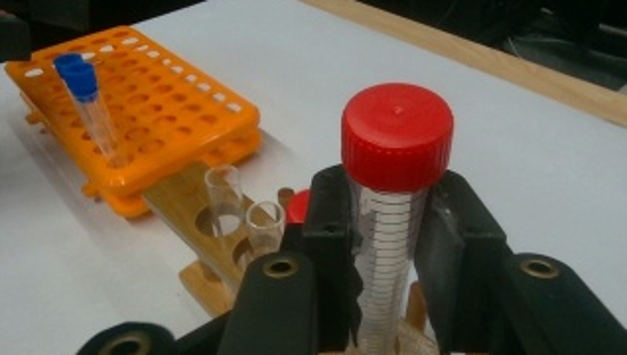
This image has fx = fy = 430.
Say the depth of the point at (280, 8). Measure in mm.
Its depth is about 614 mm.
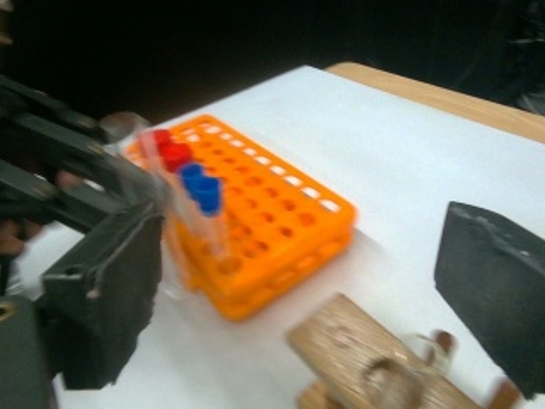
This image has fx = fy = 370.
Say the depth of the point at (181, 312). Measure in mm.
Its depth is about 281 mm.
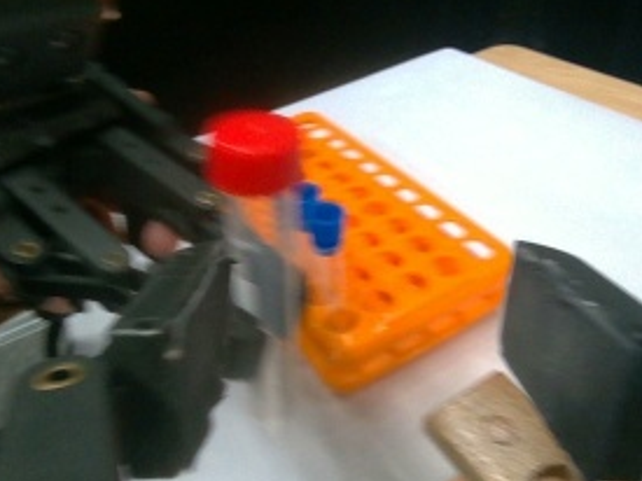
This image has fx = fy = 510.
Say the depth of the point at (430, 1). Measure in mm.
Its depth is about 1333 mm.
